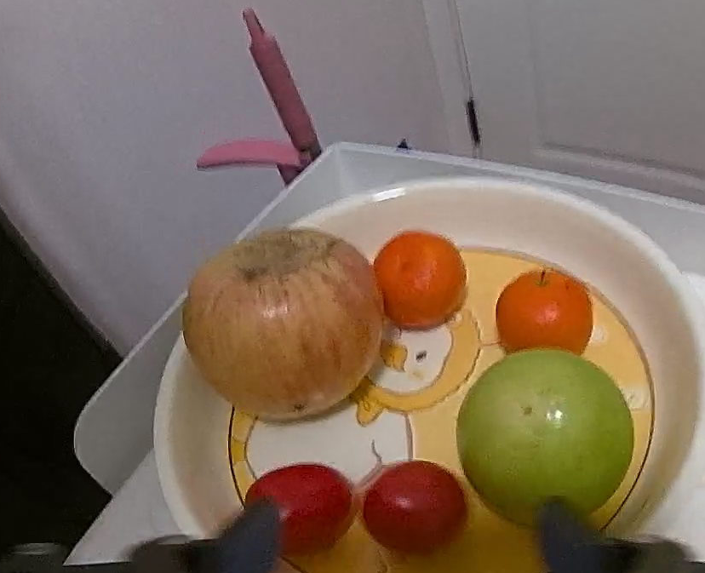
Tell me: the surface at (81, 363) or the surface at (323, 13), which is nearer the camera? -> The surface at (81, 363)
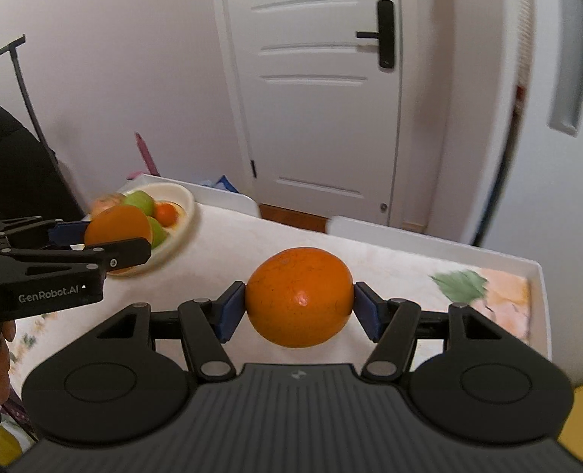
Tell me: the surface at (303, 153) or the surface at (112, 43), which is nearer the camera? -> The surface at (112, 43)
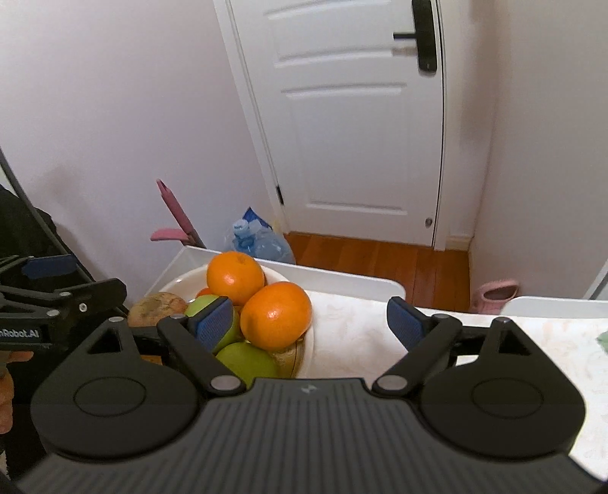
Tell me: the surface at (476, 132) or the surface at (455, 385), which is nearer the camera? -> The surface at (455, 385)
